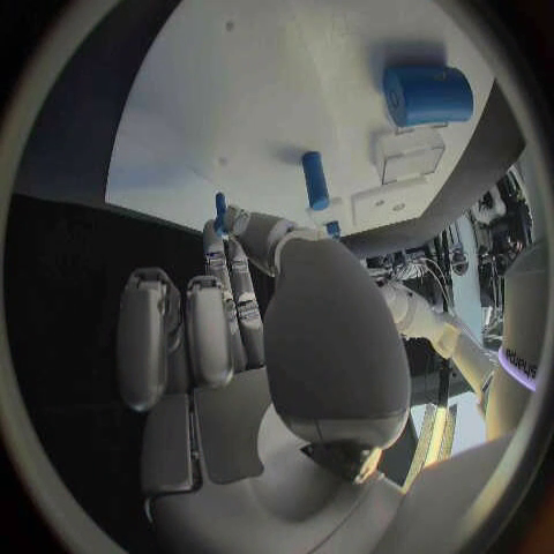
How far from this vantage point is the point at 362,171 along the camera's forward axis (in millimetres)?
143

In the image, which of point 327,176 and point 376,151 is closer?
point 376,151

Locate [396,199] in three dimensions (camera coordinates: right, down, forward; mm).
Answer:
(185, -93, 181)

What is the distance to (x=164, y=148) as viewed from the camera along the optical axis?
87 mm

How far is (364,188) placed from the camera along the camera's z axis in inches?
6.83

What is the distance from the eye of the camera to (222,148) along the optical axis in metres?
0.105

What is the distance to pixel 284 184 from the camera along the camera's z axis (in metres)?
0.162

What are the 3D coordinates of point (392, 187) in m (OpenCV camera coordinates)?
(0.159, -0.094, 0.159)

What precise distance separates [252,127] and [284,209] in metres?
0.123

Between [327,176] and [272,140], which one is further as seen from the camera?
[327,176]

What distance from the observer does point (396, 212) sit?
228 millimetres

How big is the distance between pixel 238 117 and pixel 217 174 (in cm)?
5.7

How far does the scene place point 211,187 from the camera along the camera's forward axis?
0.149 m

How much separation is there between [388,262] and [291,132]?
5.454 feet

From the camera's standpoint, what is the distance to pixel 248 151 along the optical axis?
0.115m

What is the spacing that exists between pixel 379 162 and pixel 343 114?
0.061m

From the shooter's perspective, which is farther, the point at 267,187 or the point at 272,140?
the point at 267,187

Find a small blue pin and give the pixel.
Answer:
(221,212)
